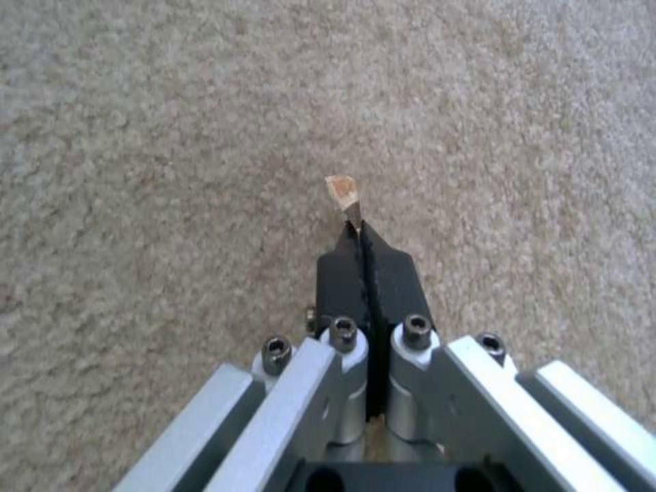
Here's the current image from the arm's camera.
[request] Is the wooden stick @ (343, 194) nearer the camera than pixel (494, 424), or is it the reverse?
[reply] pixel (494, 424)
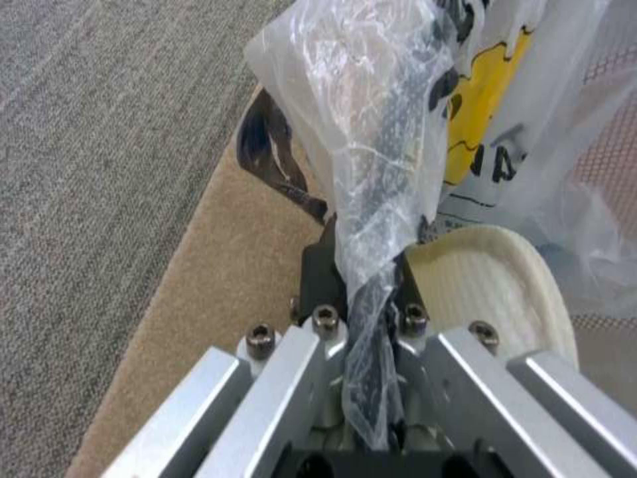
[request] Is pixel (56, 83) nearer the camera than pixel (67, 340), or is it the reverse?
[reply] pixel (67, 340)
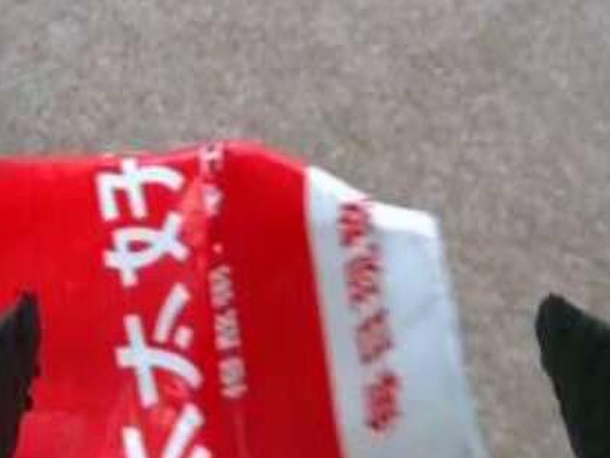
[request] Is pixel (199, 337) nearer the camera than pixel (48, 9), or is it the reverse?
[reply] pixel (199, 337)
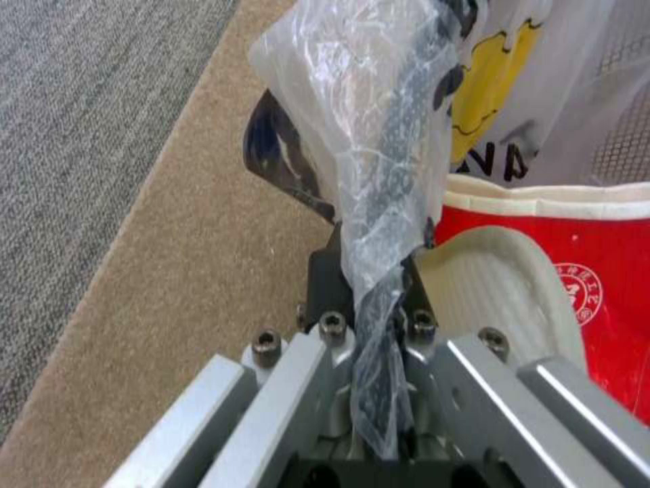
[request] Is pixel (131, 59) nearer the camera than pixel (113, 242), or is it the reverse?
[reply] pixel (113, 242)
